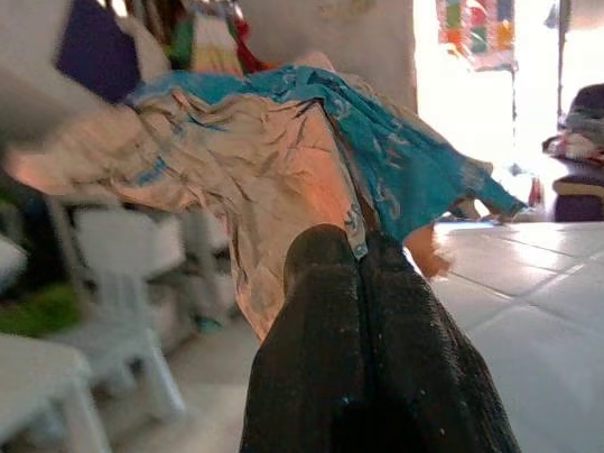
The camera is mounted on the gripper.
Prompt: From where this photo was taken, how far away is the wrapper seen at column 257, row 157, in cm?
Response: 13.4 centimeters

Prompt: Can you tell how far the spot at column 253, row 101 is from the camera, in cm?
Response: 13.4 centimeters

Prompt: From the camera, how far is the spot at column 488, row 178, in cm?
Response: 12.3 centimeters

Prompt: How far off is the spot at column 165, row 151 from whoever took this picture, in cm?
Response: 14.7 centimeters

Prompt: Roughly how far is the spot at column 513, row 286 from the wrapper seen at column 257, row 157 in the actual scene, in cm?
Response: 34.1 centimeters

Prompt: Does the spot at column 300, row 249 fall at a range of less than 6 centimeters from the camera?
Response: No

